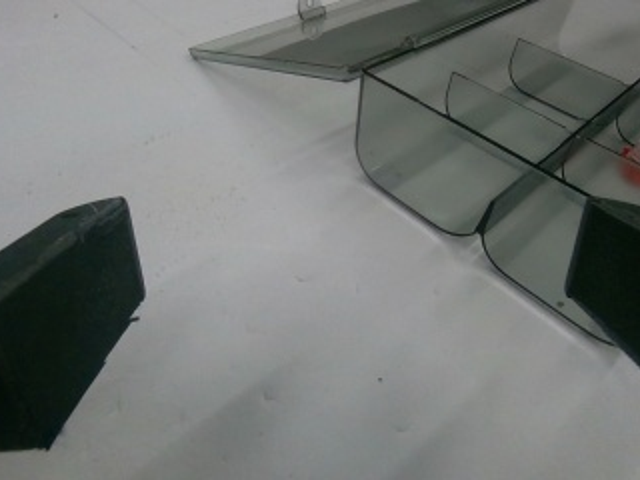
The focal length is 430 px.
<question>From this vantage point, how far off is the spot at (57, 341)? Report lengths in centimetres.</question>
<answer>5.8cm</answer>
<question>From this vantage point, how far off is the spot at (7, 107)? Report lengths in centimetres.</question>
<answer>19.5cm</answer>
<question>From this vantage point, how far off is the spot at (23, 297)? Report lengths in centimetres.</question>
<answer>5.3cm</answer>
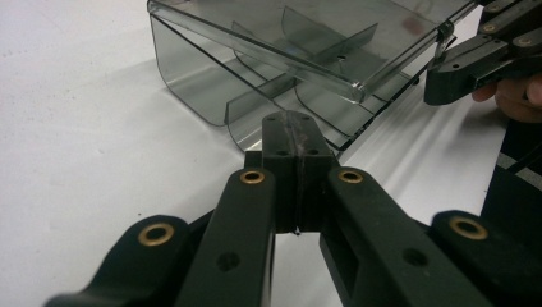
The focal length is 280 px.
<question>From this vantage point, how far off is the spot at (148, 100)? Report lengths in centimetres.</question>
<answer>16.3cm</answer>
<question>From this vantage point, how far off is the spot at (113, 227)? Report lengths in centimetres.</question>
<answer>11.4cm</answer>
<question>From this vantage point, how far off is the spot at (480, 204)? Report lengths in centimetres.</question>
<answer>16.7cm</answer>
